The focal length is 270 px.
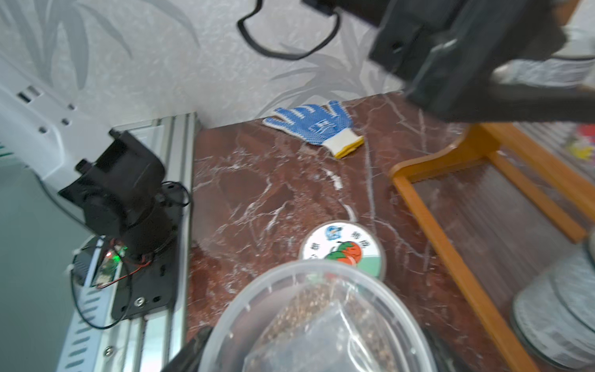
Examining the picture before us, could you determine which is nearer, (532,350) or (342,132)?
(532,350)

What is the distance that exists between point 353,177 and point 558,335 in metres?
0.295

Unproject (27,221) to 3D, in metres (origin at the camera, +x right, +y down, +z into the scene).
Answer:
(-0.419, 0.052, 0.443)

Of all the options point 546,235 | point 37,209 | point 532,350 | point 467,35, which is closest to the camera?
point 467,35

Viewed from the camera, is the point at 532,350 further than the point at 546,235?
No

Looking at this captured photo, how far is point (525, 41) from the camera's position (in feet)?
0.243

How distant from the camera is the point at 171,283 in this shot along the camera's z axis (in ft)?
1.124

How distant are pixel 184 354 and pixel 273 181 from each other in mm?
379

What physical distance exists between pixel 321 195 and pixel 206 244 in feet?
0.600

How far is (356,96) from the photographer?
677mm

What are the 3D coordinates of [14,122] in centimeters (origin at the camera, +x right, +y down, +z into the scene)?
(-23.4, -4.9, 23.7)

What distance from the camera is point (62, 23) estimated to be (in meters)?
0.476

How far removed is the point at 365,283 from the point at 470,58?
2.95 inches

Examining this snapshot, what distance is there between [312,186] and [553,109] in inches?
14.15

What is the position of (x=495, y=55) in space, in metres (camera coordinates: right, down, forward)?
(0.059, -0.036, 0.075)

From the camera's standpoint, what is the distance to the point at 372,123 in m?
0.536

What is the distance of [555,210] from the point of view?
0.351 metres

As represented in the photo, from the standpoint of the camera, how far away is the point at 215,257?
1.224 feet

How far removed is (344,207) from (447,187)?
0.554 ft

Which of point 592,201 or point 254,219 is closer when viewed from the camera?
point 592,201

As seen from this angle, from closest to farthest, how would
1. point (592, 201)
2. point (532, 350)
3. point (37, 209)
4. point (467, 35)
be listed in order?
point (467, 35)
point (592, 201)
point (532, 350)
point (37, 209)

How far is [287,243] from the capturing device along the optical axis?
373 mm

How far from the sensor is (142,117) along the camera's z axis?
608 millimetres
